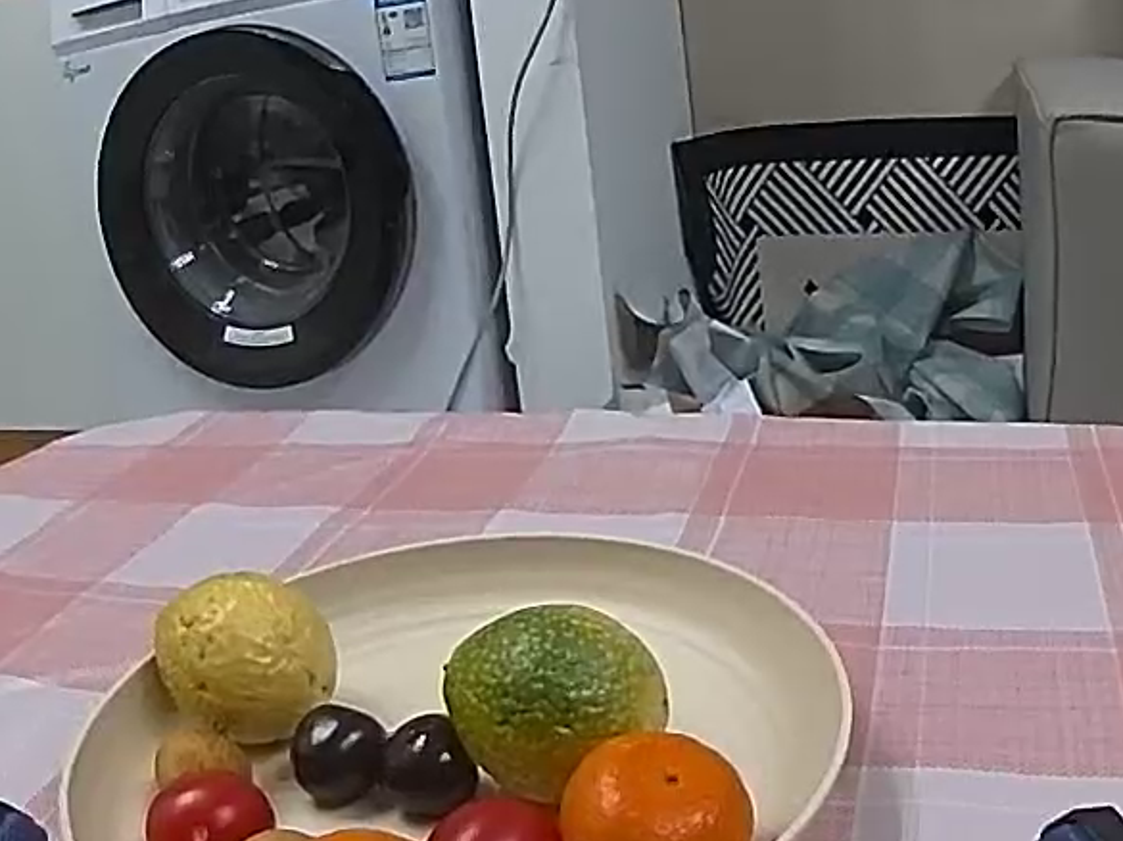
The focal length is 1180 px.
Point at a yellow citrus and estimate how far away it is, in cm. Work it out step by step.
Position in the image: (242, 632)
Opposite edges: (185, 719), (301, 593)
Size in pixels = sqrt((301 - 185)**2 + (719 - 593)**2) = 171 px
Real size ~ 4.6 cm
Distance = focal length * real size / size in pixels = 1180 * 4.6 / 171 = 31.7 cm
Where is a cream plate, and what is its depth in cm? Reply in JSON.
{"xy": [747, 638], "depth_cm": 32.3}
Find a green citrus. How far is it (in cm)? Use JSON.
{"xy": [555, 699], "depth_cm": 25.8}
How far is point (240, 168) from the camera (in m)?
1.606
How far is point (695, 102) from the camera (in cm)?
178.1
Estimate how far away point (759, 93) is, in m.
1.744
